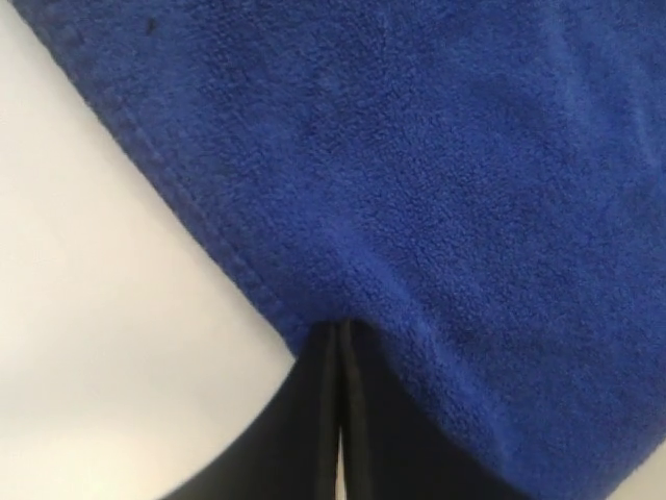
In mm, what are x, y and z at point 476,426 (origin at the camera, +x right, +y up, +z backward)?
(35, -48, -125)

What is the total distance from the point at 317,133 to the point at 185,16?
0.122ft

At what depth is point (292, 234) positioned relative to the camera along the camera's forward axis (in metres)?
0.114

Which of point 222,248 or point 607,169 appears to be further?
point 607,169

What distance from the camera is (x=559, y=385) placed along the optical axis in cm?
13.7

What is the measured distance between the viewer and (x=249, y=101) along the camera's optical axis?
0.114 m

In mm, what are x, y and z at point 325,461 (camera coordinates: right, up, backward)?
(-1, -31, -68)

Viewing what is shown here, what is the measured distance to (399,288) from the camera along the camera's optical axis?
0.122 metres

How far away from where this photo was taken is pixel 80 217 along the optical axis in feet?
0.360

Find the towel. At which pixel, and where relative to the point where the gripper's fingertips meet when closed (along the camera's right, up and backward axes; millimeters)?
[467,156], offset (33, 50, -10)

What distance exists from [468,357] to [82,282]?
92 millimetres

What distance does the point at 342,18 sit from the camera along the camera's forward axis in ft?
0.385

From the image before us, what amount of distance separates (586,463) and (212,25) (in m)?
0.144

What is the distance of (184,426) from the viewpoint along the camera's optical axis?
11.8 cm

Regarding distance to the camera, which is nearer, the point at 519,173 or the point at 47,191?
the point at 47,191

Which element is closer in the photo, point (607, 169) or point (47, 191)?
point (47, 191)

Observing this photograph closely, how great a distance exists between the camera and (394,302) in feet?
0.394

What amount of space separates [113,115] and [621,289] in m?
0.137
